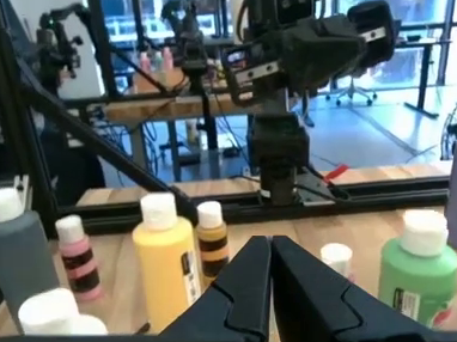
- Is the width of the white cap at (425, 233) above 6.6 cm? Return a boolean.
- False
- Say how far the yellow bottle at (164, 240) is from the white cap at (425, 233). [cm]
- 18.8 cm
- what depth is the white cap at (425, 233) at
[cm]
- 25.0 cm
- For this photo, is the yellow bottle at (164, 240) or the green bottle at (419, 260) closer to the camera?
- The green bottle
